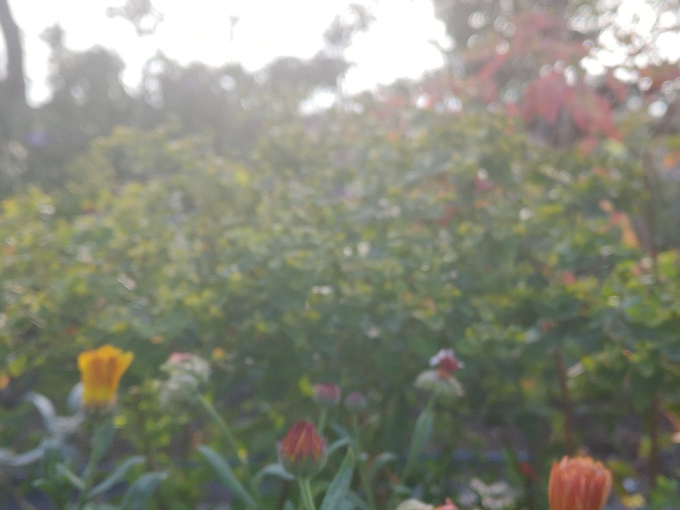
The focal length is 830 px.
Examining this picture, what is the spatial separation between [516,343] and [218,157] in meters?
1.29

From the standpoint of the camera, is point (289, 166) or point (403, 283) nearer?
point (403, 283)

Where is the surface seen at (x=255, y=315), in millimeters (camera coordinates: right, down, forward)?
(-148, 111, 1502)

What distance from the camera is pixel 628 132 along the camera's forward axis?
207 cm

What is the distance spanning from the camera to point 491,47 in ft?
9.17

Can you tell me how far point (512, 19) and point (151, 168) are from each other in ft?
5.45

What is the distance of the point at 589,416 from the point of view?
7.16 feet

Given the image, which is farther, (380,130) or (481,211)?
(380,130)

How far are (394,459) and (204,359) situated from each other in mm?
395

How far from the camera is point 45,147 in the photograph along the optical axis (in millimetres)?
6189

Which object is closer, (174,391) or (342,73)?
(174,391)

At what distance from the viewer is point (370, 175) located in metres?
1.96

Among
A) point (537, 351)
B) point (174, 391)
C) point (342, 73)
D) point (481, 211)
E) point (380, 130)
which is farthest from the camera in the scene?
point (342, 73)

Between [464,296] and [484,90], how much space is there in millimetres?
1371

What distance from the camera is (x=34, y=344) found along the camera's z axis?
1.78 metres

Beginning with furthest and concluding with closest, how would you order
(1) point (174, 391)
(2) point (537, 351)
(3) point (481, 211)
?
(3) point (481, 211)
(2) point (537, 351)
(1) point (174, 391)

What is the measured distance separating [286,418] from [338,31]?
3437 mm

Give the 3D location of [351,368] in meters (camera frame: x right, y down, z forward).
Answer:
(0.02, 0.21, 1.52)

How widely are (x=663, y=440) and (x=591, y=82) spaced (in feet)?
3.51

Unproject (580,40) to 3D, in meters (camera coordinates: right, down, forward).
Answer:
(0.79, -0.70, 2.75)

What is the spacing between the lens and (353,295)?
147 centimetres

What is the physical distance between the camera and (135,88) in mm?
7327

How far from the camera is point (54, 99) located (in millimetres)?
7762
